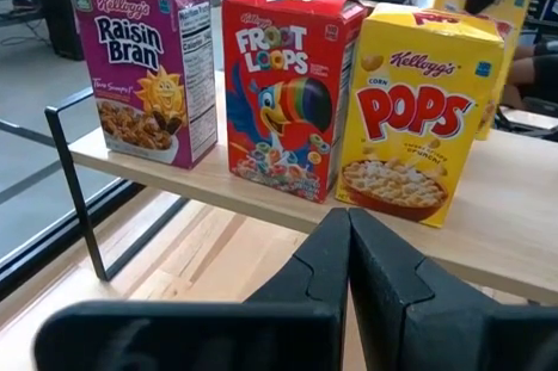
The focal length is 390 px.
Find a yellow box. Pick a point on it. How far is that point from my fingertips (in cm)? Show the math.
Where the fingertips would meet: at (351, 227), depth ≈ 11.0 cm
Yellow box: at (430, 50), depth ≈ 19.7 cm
Ahead = object depth - fingertip depth = 19.7 - 11.0 = 8.7 cm
Right of the fingertips ≈ 4.9 cm
Down from the fingertips ≈ -7.5 cm
Distance = √(ahead² + right² + down²) = √(8.7² + 4.9² + (-7.5)²) = 12.5 cm
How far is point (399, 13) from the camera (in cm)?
20.5
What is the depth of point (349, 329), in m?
0.344
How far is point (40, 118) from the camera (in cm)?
220.6
